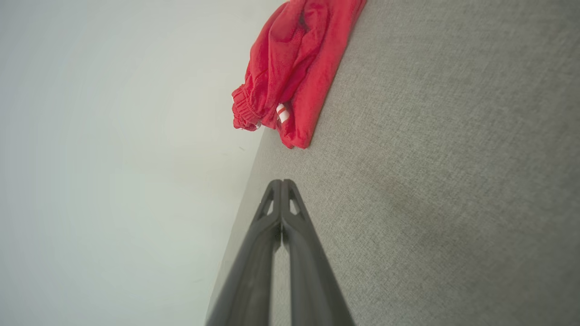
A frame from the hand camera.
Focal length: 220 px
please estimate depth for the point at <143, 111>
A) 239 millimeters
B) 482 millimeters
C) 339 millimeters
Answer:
B
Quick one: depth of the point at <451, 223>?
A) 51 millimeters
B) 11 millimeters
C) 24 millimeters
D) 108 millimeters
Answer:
D
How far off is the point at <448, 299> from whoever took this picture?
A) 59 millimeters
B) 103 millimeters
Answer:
B
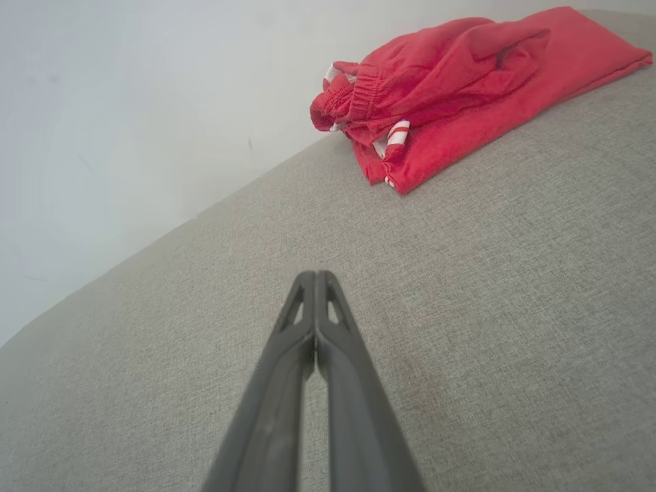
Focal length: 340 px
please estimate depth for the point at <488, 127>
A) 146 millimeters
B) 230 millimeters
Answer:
B
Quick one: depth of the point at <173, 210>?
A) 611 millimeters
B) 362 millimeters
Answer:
A
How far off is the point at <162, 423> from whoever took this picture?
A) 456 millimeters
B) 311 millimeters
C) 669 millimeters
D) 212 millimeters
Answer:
D
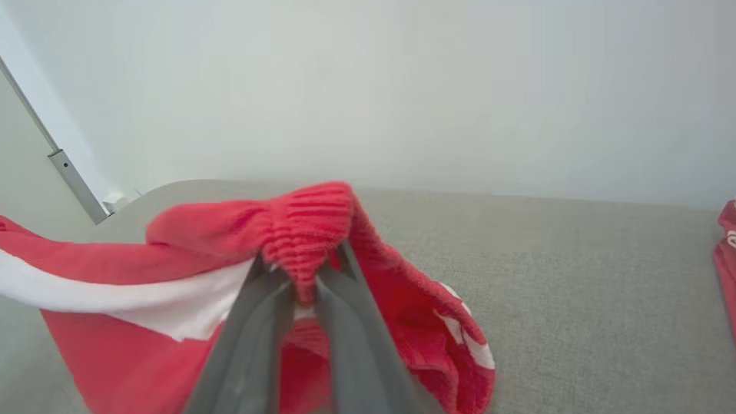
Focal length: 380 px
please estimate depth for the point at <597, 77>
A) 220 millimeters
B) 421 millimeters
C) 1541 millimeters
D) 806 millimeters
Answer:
B
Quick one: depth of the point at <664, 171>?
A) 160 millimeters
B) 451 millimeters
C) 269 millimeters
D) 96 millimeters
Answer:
B
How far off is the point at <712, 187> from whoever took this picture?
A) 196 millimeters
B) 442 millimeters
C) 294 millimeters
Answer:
B
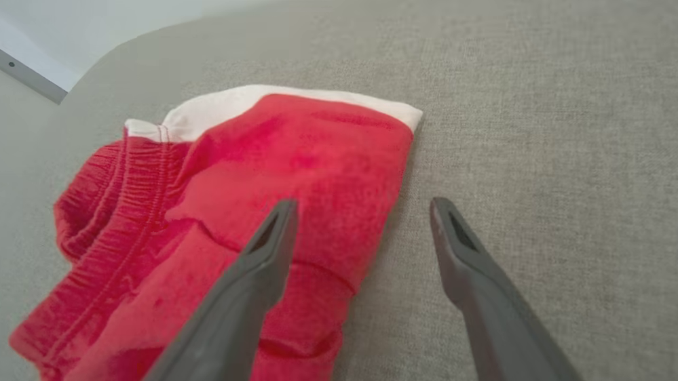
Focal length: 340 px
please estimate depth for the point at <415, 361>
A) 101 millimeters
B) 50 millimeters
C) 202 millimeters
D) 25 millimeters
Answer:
A
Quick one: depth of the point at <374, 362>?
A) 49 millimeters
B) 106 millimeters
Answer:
B
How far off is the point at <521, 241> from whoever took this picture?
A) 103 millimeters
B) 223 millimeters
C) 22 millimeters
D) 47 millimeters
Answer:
A
